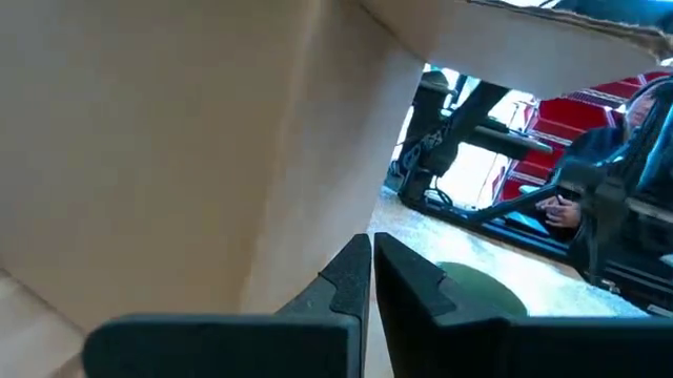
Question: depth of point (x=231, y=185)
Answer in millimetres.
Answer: Around 165mm.

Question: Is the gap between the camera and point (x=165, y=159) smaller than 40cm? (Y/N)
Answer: Y

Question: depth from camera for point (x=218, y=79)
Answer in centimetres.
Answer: 15.3cm, roughly.

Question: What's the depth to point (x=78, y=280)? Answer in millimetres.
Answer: It's 231mm away.

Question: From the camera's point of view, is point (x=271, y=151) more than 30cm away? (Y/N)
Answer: N

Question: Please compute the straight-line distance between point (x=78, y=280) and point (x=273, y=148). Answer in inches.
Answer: Estimated: 7.4in.

